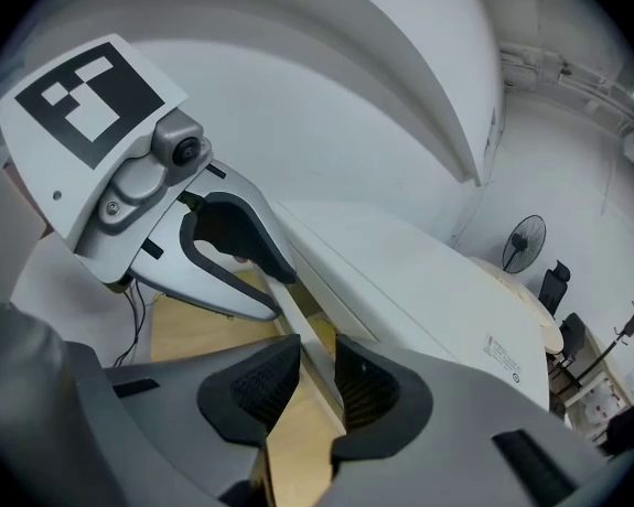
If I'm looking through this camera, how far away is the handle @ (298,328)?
That's 11.5 cm.
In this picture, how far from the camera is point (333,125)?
41.2 cm, roughly.
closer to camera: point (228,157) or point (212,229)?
I'd say point (212,229).
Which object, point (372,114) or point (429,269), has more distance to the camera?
I'd go with point (372,114).
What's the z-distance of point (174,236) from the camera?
Roughly 7.1 cm from the viewpoint.
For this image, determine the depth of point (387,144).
Roughly 56.5 cm.
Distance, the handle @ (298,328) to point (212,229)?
approx 10.8 cm
